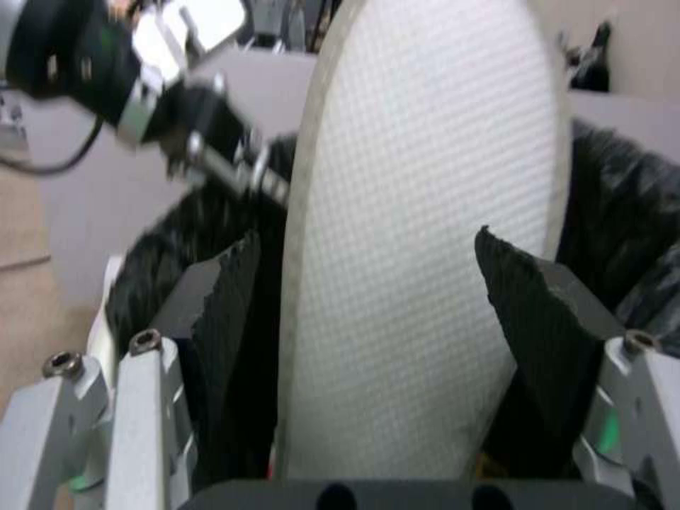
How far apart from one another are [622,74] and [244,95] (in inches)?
56.42

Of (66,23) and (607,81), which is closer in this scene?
(66,23)

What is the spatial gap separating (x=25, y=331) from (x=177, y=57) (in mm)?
753

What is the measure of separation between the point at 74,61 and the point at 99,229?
57.4 centimetres

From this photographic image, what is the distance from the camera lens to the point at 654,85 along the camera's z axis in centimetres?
119.0

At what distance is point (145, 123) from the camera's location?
19.4cm

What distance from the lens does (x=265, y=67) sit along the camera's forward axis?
2.016 feet

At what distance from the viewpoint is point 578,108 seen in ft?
2.446

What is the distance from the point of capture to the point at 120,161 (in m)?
0.622

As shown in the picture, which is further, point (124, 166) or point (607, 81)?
point (607, 81)

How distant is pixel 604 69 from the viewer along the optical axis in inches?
52.26

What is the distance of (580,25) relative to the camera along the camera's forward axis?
145.4cm

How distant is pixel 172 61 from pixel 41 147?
580 millimetres

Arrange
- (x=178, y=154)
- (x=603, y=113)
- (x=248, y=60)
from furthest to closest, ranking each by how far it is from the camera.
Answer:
(x=603, y=113) → (x=248, y=60) → (x=178, y=154)

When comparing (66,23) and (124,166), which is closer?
(66,23)

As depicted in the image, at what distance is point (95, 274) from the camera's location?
0.685m

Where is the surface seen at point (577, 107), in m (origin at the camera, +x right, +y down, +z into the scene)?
(0.515, -0.241, 0.745)

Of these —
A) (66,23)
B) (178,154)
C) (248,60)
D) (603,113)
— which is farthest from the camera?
(603,113)

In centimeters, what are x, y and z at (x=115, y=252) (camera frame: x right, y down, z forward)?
(-44.5, -0.3, 67.6)

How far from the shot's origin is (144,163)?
2.065ft

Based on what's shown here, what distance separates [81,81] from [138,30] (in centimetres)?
3.7

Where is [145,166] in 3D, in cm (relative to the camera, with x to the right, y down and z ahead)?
(-36.1, -12.3, 63.2)
